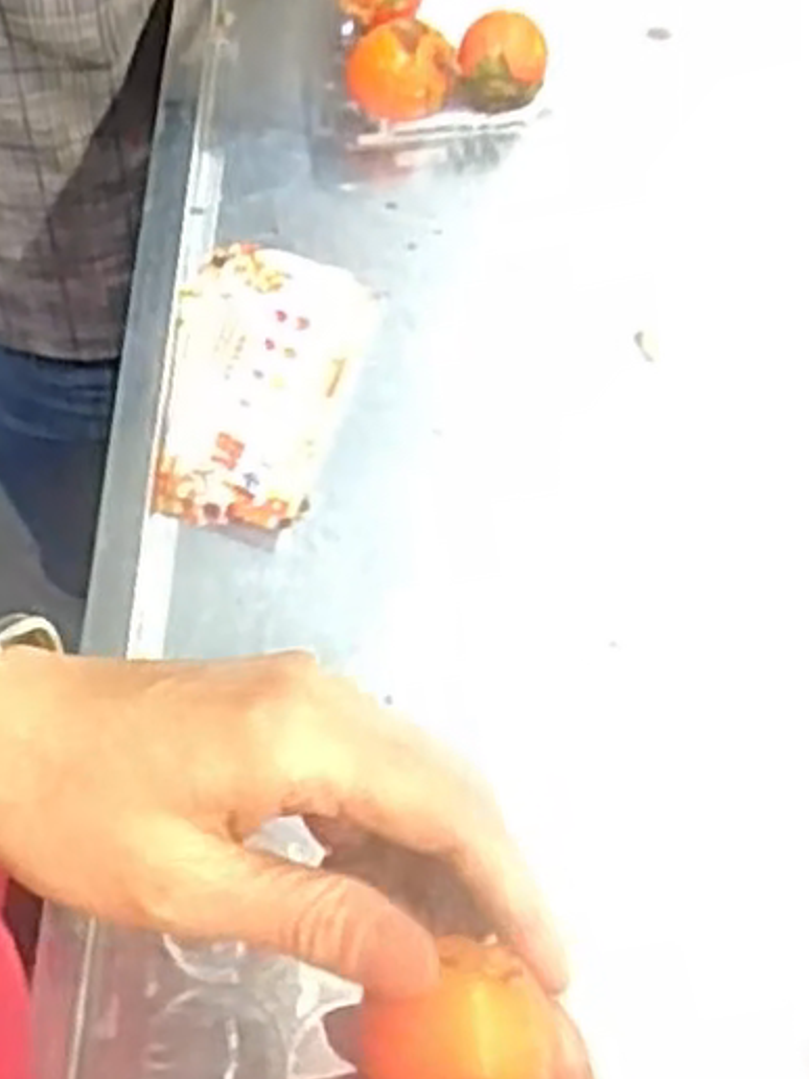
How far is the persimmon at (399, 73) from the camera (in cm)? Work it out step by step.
Endpoints: (343, 73), (455, 73)
True size ≈ 4.9 cm
Size in pixels = 455 − 343 = 112 px
Focal length ≈ 1430 px
Distance = focal length × true size / size in pixels = 1430 × 4.9 / 112 = 62.6 cm
